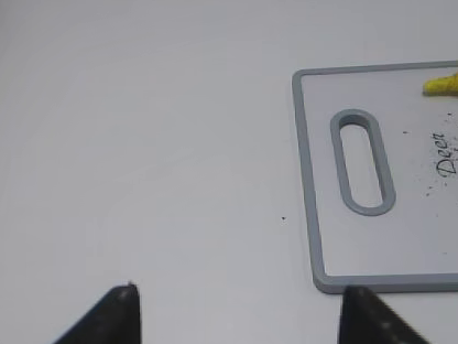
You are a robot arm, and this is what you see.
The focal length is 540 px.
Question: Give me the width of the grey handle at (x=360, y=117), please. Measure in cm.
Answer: Approx. 4.0 cm

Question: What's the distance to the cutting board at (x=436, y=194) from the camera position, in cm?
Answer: Approx. 41.2 cm

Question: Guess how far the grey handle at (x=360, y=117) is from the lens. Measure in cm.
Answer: Approx. 46.9 cm

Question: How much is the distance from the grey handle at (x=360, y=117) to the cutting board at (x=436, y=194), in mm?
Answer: Approx. 97 mm

